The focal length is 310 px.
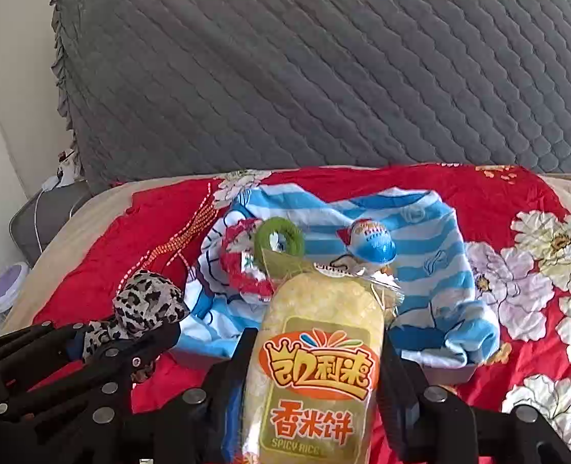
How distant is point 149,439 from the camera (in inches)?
2.45

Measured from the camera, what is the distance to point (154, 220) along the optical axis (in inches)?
19.87

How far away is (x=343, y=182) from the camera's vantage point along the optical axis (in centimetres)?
51.2

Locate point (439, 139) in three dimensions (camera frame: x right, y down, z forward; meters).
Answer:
(0.308, -0.195, 0.564)

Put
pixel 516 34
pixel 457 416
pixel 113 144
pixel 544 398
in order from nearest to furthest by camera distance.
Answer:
pixel 457 416 → pixel 544 398 → pixel 516 34 → pixel 113 144

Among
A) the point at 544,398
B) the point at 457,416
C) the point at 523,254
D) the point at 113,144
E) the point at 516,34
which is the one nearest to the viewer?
the point at 457,416

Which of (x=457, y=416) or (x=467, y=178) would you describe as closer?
(x=457, y=416)

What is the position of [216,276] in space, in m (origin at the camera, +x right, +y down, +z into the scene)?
(-0.084, 0.054, 0.374)

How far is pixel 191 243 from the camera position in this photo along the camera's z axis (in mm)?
449

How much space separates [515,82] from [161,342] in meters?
0.73

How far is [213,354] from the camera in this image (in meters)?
0.27

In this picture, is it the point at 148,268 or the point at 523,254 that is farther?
the point at 148,268

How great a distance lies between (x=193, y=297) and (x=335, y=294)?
0.27 m

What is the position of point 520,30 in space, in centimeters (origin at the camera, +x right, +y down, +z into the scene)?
(46.2, -43.4, 40.5)

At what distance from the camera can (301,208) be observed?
395 millimetres

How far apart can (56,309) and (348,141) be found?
1.963 feet

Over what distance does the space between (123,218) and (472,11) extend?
781mm

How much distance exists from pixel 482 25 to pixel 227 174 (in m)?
0.60

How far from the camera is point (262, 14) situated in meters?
0.51

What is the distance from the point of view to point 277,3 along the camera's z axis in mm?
491

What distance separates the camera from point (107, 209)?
0.60 metres

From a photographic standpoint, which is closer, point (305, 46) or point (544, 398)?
point (544, 398)

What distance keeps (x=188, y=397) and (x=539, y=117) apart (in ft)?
2.51
